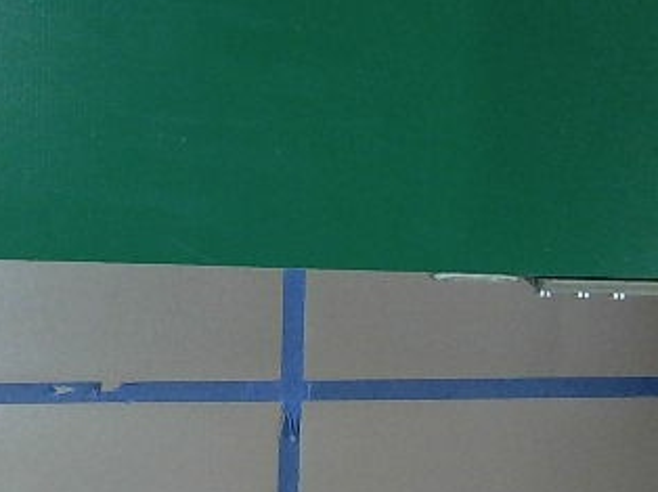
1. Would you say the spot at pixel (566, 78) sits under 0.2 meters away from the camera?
no
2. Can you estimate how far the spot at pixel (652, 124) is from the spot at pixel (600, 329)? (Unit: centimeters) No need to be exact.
about 12 centimeters
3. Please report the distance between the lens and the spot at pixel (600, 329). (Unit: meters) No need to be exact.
about 0.46 meters
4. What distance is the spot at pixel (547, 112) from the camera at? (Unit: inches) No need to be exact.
about 14 inches
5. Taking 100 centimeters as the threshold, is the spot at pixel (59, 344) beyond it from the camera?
no
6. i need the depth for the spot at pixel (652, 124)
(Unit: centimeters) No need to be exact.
about 37 centimeters
